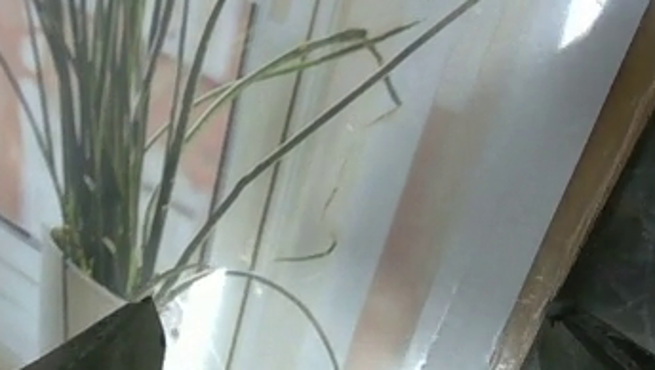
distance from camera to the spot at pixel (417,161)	154 millimetres
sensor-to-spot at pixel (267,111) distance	170 millimetres
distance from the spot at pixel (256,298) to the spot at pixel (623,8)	102 millimetres
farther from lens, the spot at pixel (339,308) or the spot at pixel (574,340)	the spot at pixel (339,308)
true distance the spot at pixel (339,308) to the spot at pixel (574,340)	62 millimetres
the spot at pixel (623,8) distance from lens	127 millimetres
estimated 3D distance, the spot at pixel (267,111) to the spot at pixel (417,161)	34 millimetres
